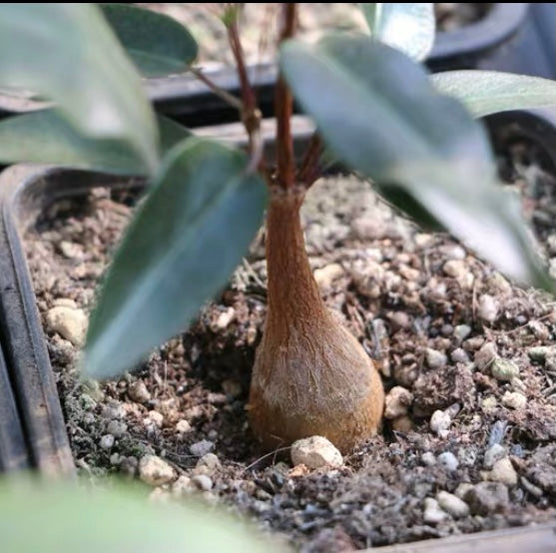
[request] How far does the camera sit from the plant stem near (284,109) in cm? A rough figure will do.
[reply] 24cm
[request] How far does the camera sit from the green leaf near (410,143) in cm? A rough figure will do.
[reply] 20cm
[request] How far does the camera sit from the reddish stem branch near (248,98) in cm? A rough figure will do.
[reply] 24cm
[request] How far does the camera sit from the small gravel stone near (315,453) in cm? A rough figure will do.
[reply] 27cm
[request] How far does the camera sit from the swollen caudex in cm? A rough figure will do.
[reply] 27cm
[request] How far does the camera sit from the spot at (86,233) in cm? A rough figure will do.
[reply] 33cm
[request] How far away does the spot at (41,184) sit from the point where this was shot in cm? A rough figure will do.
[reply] 32cm
